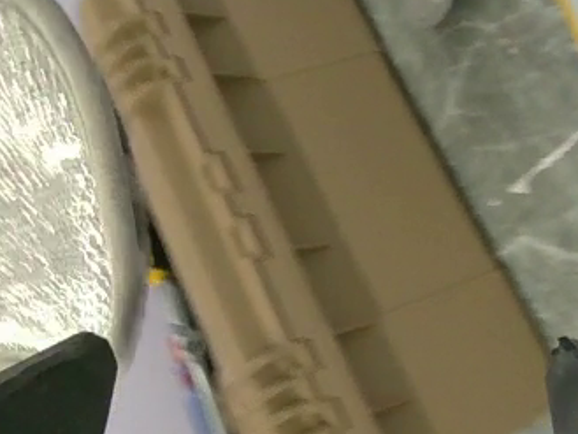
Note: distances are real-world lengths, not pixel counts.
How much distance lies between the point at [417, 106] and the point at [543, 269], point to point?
The distance from the point at [417, 106] to the point at [543, 269] is 17.0 cm.
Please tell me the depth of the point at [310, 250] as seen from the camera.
The camera depth at the point at [310, 250] is 50.7 cm.
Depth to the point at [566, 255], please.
The point at [566, 255] lies at roughly 47.7 cm from the camera.
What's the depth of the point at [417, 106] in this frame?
From the viewpoint of this photo, the point at [417, 106] is 59.8 cm away.
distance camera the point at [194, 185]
The point at [194, 185] appears at a camera distance of 51.9 cm.
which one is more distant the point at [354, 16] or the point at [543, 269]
Between the point at [354, 16] and the point at [543, 269], the more distant from the lens is the point at [354, 16].
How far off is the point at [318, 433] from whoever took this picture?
The point at [318, 433] has a depth from the camera of 44.6 cm.
